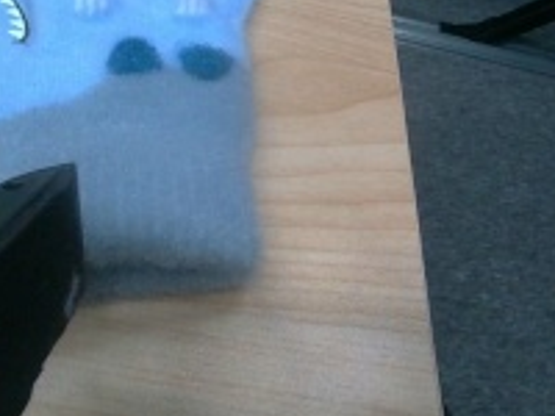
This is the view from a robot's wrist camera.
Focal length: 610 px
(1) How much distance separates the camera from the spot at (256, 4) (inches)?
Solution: approx. 7.5 inches
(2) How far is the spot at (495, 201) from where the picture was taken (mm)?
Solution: approx. 984 millimetres
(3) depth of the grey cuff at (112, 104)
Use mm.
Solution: approx. 137 millimetres
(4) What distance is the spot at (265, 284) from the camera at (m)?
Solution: approx. 0.131 metres
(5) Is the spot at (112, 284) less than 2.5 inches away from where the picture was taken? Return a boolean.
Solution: false
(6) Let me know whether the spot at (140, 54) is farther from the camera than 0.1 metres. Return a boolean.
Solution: true
